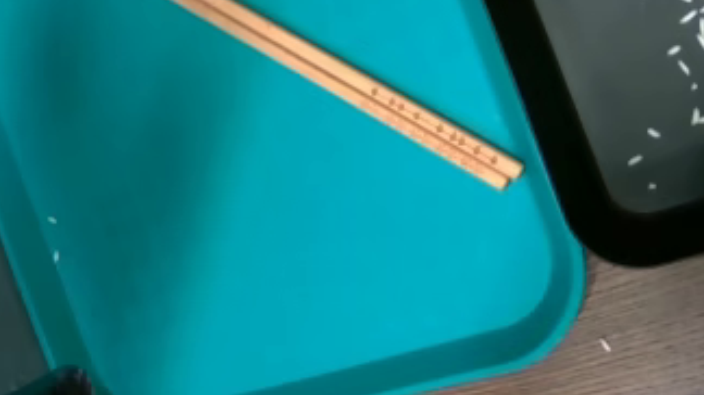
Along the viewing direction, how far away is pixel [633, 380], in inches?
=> 11.3in.
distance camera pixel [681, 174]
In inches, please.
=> 10.3in.
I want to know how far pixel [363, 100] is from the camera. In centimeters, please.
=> 30.9cm.
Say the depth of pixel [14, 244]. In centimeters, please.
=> 41.3cm.
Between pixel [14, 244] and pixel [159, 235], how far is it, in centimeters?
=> 9.1cm.
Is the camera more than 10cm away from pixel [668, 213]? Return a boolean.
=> True
